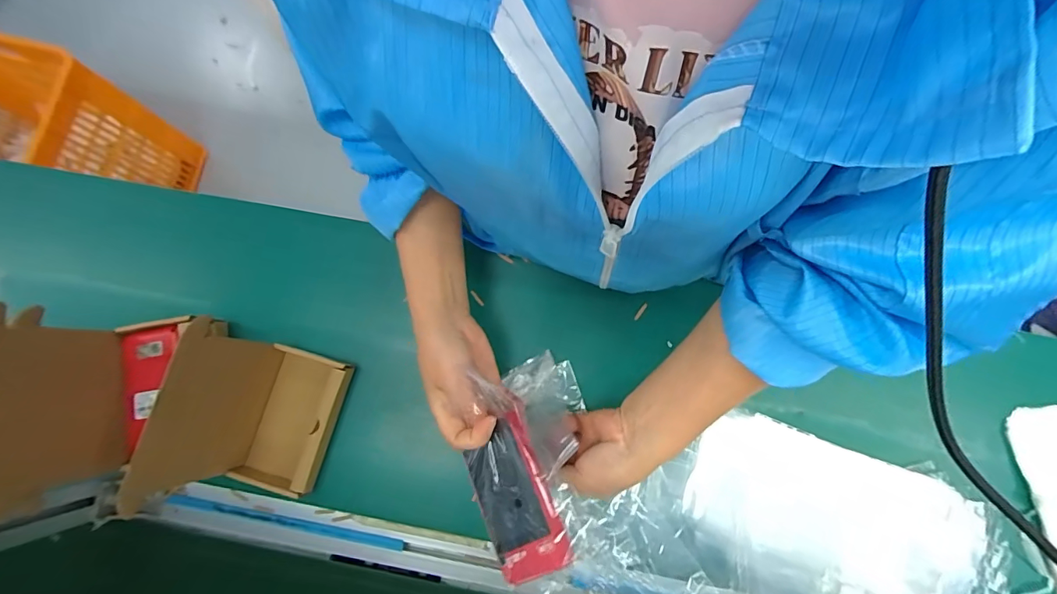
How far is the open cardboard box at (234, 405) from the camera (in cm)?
41.8
